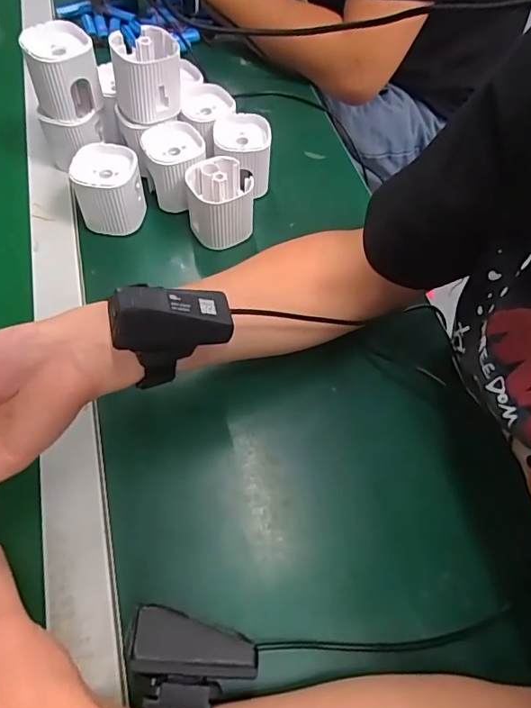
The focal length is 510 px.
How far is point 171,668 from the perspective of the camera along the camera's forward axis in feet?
0.922

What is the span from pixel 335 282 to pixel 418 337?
113 mm

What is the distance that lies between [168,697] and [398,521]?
19.5cm

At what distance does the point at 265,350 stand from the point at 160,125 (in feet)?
0.844

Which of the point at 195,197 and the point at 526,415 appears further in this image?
the point at 195,197

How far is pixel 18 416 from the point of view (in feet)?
0.966

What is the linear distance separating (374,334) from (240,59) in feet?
1.427

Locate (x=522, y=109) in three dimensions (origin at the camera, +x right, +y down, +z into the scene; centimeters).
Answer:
(12.4, -11.8, 23.2)

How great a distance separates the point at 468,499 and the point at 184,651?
0.226 meters

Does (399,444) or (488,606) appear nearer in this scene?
(488,606)

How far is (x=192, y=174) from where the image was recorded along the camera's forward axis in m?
0.448

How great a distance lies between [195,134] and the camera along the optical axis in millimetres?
470

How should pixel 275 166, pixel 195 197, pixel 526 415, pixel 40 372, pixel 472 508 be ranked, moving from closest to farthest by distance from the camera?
pixel 526 415 < pixel 40 372 < pixel 472 508 < pixel 195 197 < pixel 275 166

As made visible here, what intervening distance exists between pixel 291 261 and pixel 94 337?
15.0 centimetres

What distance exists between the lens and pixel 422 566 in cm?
37.7

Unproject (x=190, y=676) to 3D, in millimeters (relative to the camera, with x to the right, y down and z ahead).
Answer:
(-38, 163, 282)

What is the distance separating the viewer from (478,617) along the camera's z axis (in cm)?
34.0

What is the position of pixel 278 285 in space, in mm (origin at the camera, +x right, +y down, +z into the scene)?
(10, -51, 365)

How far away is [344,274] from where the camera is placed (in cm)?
37.2

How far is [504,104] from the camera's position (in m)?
0.238

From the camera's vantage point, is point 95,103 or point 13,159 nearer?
point 95,103

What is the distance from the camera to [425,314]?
1.461 ft

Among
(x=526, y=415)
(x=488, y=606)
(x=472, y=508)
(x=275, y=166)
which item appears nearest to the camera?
(x=526, y=415)
